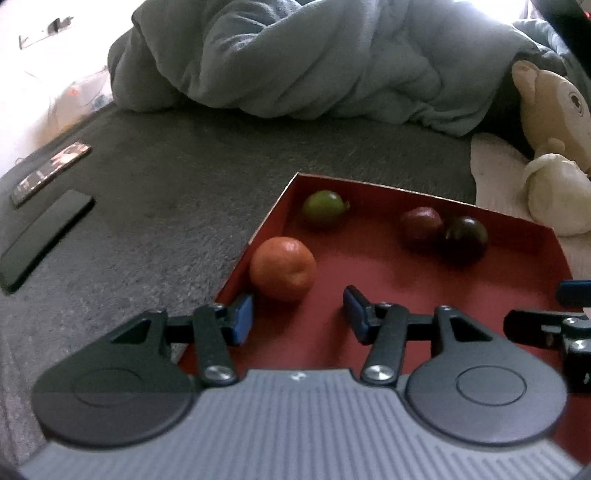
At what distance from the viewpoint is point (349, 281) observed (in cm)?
17.9

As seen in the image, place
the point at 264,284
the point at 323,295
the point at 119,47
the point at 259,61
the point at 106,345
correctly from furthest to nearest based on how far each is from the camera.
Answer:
the point at 119,47 > the point at 259,61 > the point at 323,295 > the point at 264,284 > the point at 106,345

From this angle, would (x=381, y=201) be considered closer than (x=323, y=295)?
No

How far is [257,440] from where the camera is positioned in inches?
1.45

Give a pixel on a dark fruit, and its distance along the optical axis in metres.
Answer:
(465, 234), 0.169 metres

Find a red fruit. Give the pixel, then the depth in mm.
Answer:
(421, 223), 184 mm

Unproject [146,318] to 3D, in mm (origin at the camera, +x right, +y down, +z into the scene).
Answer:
(-57, 34, 86)

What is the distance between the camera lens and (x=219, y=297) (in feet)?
0.450

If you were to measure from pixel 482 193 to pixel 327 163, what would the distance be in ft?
0.560

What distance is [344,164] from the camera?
0.926 feet

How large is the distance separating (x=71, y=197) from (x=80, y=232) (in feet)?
0.261

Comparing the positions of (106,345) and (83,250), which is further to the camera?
(83,250)

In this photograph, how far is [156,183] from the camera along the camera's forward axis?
0.262 metres

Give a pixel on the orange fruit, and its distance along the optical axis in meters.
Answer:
(282, 268), 0.145 meters

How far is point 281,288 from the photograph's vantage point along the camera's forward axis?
143mm

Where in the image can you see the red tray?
(546, 240)

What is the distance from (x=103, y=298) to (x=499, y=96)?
1.749 ft

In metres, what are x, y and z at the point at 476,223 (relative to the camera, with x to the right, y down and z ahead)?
(0.128, -0.002, 0.169)

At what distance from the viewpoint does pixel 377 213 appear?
8.48 inches

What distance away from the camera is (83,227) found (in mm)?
213

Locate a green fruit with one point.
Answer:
(324, 208)

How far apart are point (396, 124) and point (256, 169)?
0.734 ft
